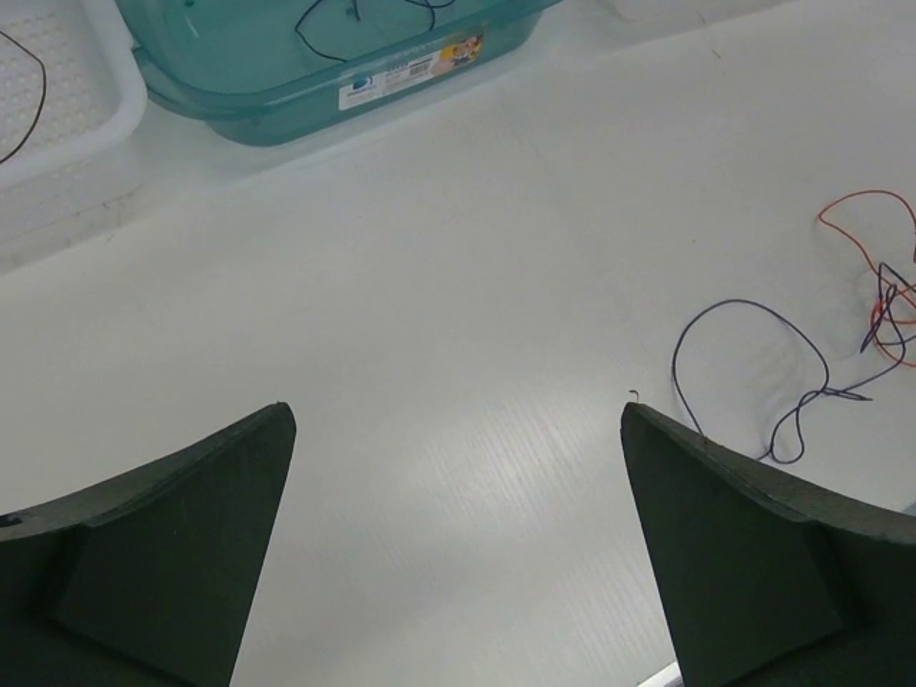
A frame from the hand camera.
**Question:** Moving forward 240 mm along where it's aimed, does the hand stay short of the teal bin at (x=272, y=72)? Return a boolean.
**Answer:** true

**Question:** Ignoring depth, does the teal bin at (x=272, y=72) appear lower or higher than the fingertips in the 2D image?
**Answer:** higher

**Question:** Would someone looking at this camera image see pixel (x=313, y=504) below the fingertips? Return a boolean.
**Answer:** true

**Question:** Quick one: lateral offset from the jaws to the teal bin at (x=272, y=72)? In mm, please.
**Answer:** left by 155 mm

